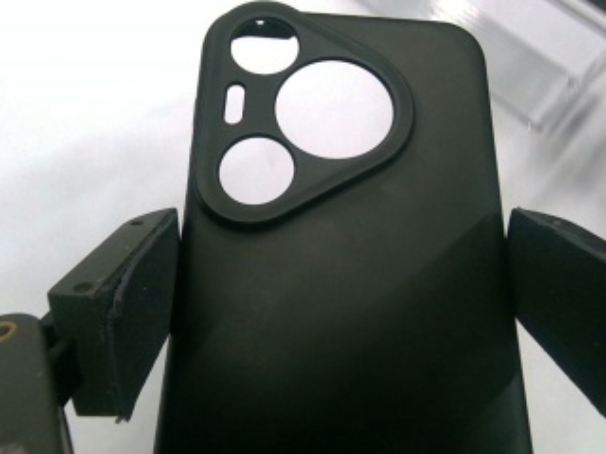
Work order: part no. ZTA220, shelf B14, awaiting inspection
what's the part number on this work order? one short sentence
The part number is ZTA220.
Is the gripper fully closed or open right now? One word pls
Open
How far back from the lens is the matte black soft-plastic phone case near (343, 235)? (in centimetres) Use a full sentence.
Relative to the camera, the matte black soft-plastic phone case near (343, 235) sits at a depth of 8.7 cm.
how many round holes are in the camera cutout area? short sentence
There are three round holes in the camera cutout area.
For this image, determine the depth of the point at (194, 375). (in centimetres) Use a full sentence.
The photo places the point at (194, 375) at a depth of 7.9 cm.
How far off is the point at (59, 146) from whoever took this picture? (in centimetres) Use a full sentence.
From the viewpoint of this photo, the point at (59, 146) is 19.6 cm away.
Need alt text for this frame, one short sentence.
A black phone case sits between two dark gripper fingers above a white surface.
